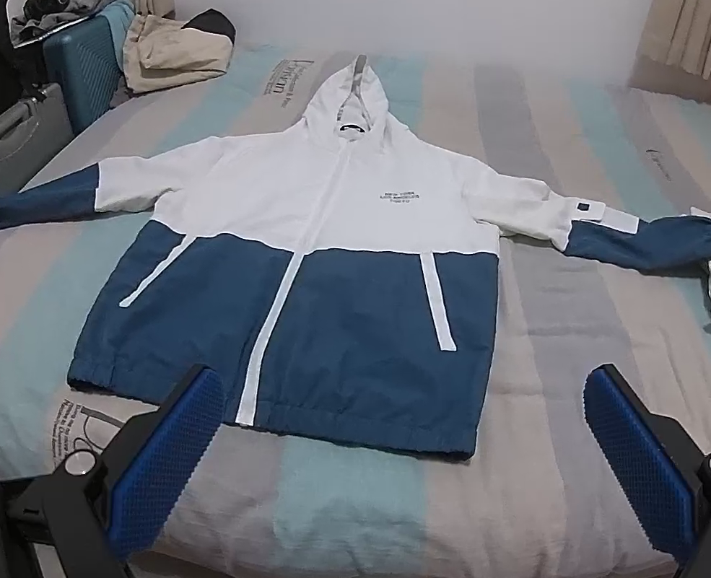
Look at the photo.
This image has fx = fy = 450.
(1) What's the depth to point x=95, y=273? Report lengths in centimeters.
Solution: 65.4 cm
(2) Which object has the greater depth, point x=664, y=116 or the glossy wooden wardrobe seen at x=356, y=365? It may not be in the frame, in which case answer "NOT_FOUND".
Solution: NOT_FOUND
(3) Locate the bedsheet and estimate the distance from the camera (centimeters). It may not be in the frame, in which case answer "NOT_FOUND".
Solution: x=354, y=498, 44.5 cm
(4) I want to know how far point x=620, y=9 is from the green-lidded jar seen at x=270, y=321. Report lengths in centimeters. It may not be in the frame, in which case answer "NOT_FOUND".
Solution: NOT_FOUND
